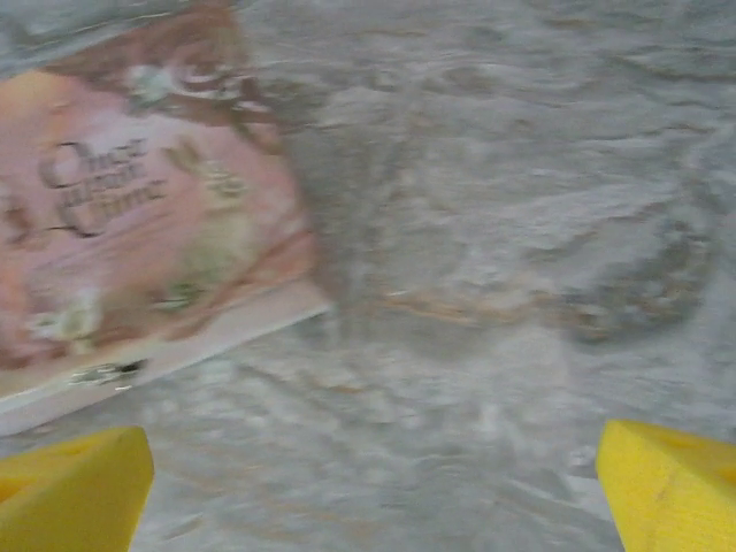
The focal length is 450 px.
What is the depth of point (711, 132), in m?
0.294
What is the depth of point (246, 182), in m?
0.221
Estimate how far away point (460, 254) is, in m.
0.290
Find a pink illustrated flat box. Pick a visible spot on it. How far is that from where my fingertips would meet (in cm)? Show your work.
Where the fingertips would meet: pixel (374, 446), depth ≈ 9.3 cm
Pink illustrated flat box: pixel (137, 230), depth ≈ 22.1 cm
Forward = object depth − fingertip depth = 22.1 − 9.3 = 12.8 cm
Right of the fingertips ≈ -11.6 cm
Down from the fingertips ≈ -5.8 cm
Straight-line distance = √(forward² + right² + down²) = √(12.8² + (-11.6)² + (-5.8)²) = 18.2 cm
